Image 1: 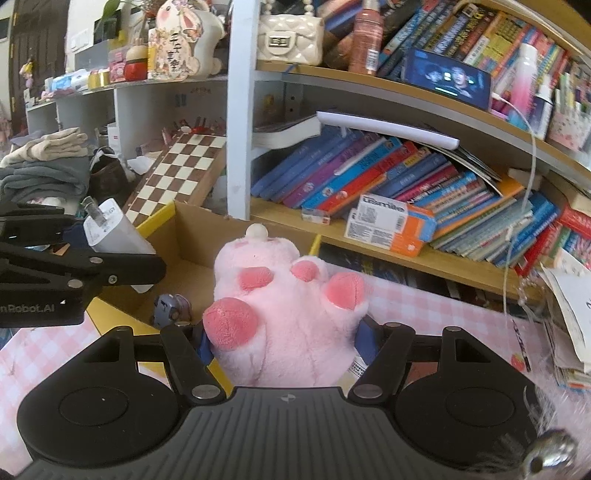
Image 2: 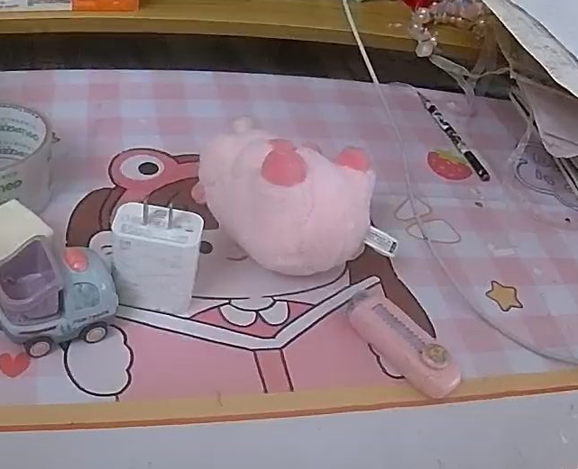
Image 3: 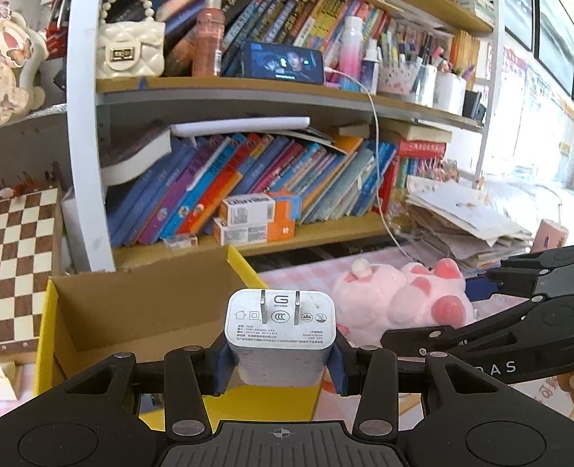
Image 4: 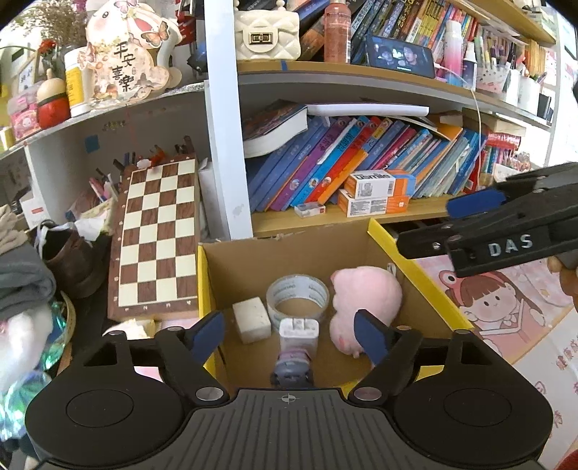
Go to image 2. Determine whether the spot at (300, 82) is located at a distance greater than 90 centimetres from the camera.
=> no
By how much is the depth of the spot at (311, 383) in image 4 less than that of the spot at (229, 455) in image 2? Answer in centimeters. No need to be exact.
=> 5 centimetres
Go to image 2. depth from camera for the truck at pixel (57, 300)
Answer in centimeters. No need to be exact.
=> roughly 31 centimetres
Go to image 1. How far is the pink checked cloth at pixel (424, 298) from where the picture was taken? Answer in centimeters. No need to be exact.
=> roughly 45 centimetres
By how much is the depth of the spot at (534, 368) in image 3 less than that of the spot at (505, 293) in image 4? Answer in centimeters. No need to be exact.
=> 29 centimetres
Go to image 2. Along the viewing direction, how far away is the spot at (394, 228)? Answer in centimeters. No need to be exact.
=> roughly 45 centimetres
